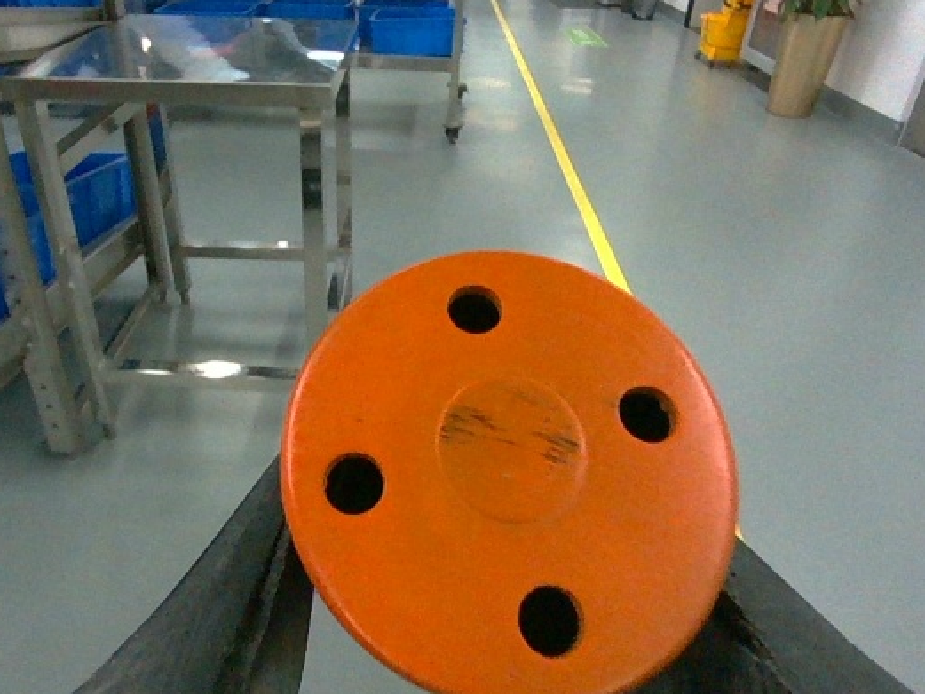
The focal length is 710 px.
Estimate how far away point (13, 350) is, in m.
1.325
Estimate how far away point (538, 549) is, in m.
0.065
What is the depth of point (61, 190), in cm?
126.7
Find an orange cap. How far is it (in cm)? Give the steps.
Position in the image: (508, 448)
Edges: (283, 479), (734, 479)
Size in the image = 734 − 283 = 451 px
Real size ≈ 4.3 cm
Distance = focal length × real size ÷ size in the image = 710 × 4.3 ÷ 451 = 6.8 cm
